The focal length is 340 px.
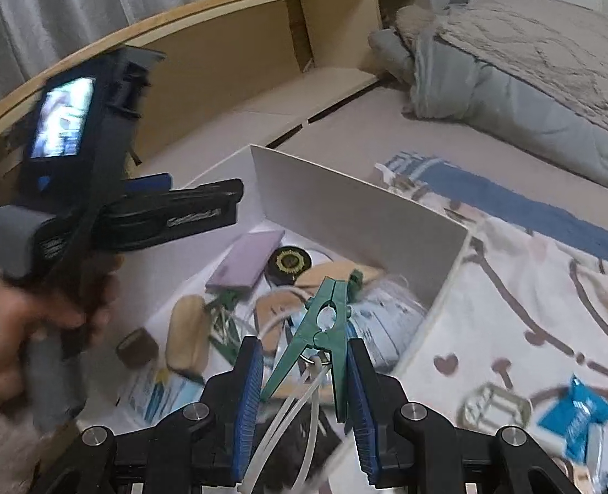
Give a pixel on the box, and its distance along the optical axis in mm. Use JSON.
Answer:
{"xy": [356, 208], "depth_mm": 335}

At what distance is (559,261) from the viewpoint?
1.072 feet

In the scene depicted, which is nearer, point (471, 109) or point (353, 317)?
point (353, 317)

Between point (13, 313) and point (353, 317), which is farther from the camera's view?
point (353, 317)

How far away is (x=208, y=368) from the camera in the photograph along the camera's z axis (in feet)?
1.021

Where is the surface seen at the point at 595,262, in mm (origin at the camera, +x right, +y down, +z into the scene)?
(356, 13, 303)

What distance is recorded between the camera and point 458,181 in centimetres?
46.3

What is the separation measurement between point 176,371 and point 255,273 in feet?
0.424

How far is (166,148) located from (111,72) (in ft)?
2.062

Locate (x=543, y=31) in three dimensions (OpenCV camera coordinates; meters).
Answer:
(0.484, -0.446, 0.455)

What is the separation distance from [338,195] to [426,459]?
0.300 meters

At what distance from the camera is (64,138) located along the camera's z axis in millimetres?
136

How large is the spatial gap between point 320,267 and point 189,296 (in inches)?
5.66

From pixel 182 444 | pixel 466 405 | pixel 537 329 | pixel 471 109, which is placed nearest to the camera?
pixel 182 444

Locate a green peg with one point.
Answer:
(320, 329)

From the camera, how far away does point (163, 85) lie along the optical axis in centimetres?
64.5

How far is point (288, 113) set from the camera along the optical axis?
690 mm

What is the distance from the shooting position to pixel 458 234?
0.268 meters

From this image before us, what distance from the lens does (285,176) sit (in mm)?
375
